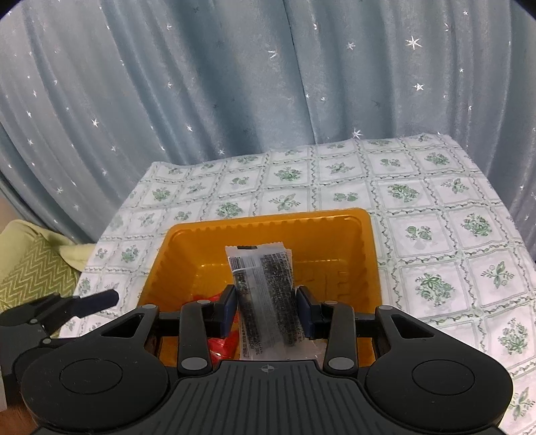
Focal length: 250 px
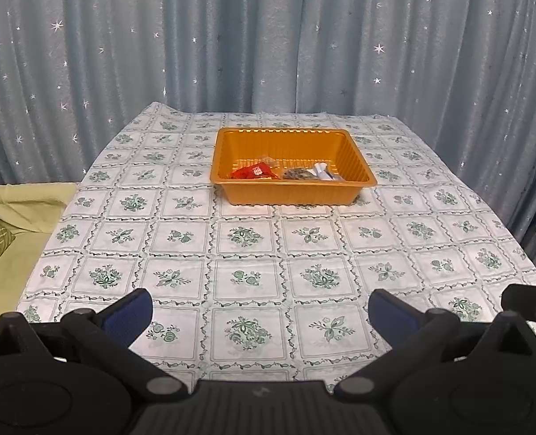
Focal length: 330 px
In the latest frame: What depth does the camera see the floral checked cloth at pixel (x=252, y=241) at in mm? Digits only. 503
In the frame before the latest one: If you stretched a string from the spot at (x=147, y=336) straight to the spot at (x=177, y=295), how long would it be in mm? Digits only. 276
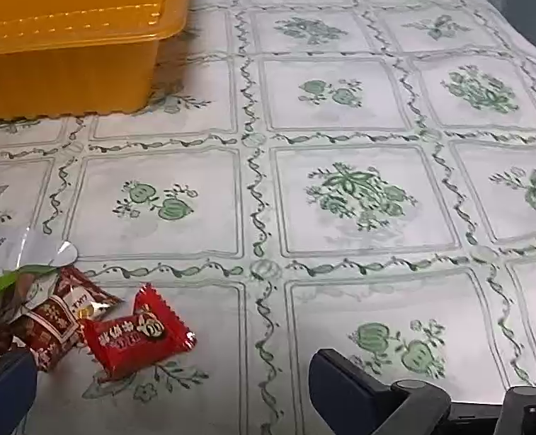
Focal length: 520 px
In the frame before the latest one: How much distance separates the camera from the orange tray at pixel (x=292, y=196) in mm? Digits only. 552
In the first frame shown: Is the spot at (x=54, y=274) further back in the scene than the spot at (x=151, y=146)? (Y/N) Y
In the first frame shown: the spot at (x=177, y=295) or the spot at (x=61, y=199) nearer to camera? spot at (x=177, y=295)
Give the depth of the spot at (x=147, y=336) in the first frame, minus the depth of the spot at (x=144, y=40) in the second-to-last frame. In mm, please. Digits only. -733
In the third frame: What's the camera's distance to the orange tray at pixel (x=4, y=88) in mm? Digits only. 268
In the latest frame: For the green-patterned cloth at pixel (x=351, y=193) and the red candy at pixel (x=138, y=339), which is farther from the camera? green-patterned cloth
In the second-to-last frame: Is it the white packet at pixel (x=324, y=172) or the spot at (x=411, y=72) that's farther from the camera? spot at (x=411, y=72)
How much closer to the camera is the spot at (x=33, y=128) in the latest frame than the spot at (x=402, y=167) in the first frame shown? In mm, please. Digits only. 111
